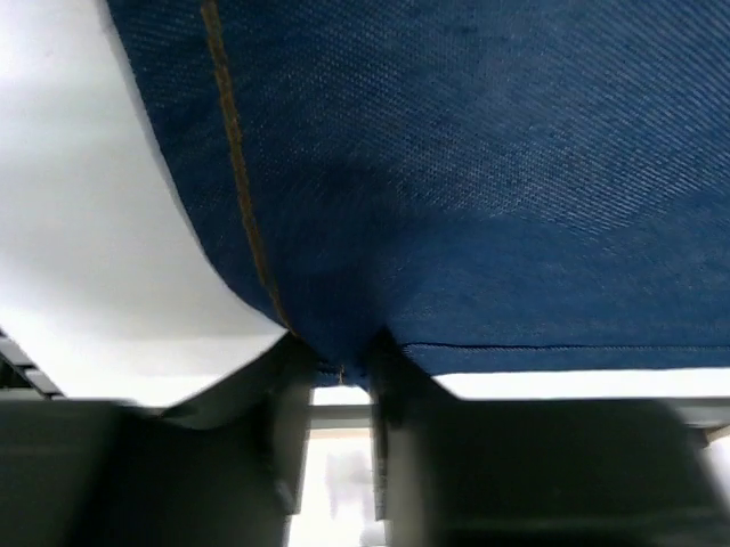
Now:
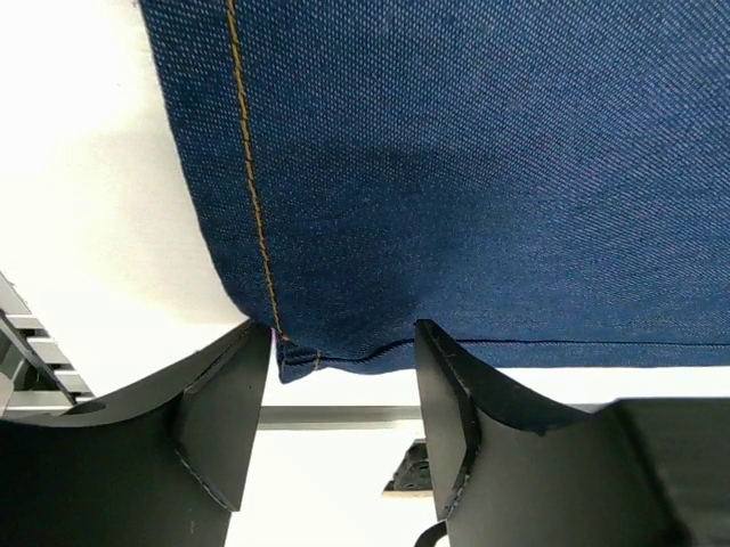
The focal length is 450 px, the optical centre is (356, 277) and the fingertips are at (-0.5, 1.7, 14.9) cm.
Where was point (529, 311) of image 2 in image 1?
[541, 320]
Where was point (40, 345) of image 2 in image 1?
[4, 348]
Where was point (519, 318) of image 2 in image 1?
[529, 327]
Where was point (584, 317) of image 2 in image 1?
[596, 323]
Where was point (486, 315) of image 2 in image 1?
[494, 323]
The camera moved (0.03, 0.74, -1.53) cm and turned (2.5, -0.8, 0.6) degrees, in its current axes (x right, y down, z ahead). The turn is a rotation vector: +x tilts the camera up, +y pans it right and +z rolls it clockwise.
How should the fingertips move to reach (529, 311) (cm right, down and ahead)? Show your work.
In image 1: (541, 320)
Lens distortion: small
With the camera's turn undone = (541, 320) rotated by (-2.5, 0.8, -0.6) degrees = (550, 338)
Shift in y = 338 − 311 = 27 px
Pixels from centre = 338 − 277 = 61 px
Depth = (focal length × move down − pixels from centre × move ahead) ÷ shift = (450 × 0.74 − 61 × (-1.53)) ÷ 27 = (333 − (-93.33)) ÷ 27 = 426.33 ÷ 27 = 15.8 cm
Right of the camera = (x − centre x) × depth ÷ focal length = (529 − 356) × 15.8 ÷ 450 = 6.1 cm
Down from the camera = (y − centre y) × depth ÷ focal length = (311 − 277) × 15.8 ÷ 450 = 1.2 cm
Offset = (right, down, depth) − fingertips = (6.1, 1.2, 15.8) − (-0.5, 1.7, 14.9) = (6.6, -0.5, 0.9) cm
Is that point where the fingertips would close? no
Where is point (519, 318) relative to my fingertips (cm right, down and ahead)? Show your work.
In image 1: (529, 327)
Lens distortion: small
With the camera's turn undone = (529, 327) rotated by (-2.5, 0.8, -0.6) degrees = (538, 345)
Shift in y = 345 − 318 = 27 px
Pixels from centre = 345 − 277 = 68 px
Depth = (focal length × move down − pixels from centre × move ahead) ÷ shift = (450 × 0.74 − 68 × (-1.53)) ÷ 27 = (333 − (-104.04)) ÷ 27 = 437.04 ÷ 27 = 16.2 cm
Right of the camera = (x − centre x) × depth ÷ focal length = (519 − 356) × 16.2 ÷ 450 = 5.9 cm
Down from the camera = (y − centre y) × depth ÷ focal length = (318 − 277) × 16.2 ÷ 450 = 1.5 cm
Offset = (right, down, depth) − fingertips = (5.9, 1.5, 16.2) − (-0.5, 1.7, 14.9) = (6.4, -0.2, 1.3) cm
Is that point where the fingertips would close? no
